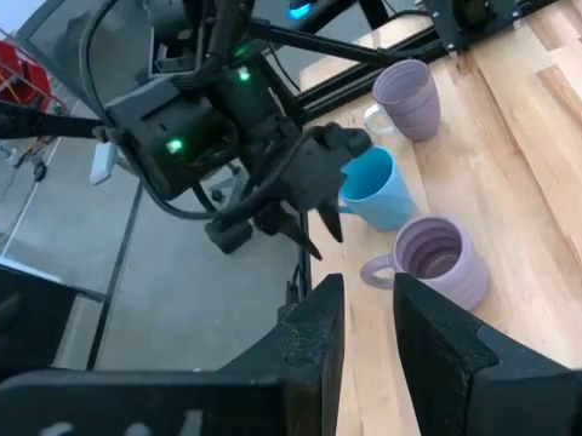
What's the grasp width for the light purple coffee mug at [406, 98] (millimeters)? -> Around 99 mm across.
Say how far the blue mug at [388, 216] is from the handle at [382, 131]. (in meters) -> About 0.160 m, straight-line.
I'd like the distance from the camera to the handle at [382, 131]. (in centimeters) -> It's 61.9 cm away.
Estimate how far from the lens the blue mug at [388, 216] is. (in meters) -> 0.532 m or so.
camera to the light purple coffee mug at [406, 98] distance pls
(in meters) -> 0.537 m or so.
